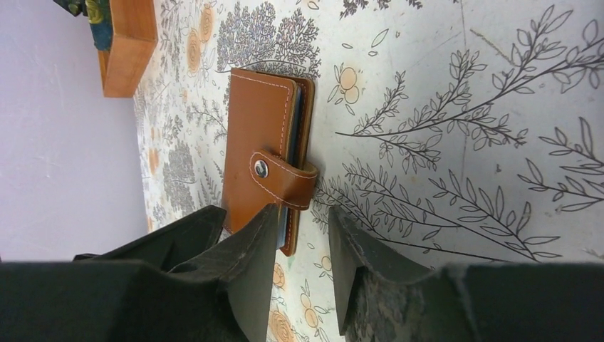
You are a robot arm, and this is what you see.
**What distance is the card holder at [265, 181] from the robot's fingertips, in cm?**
2.8 centimeters

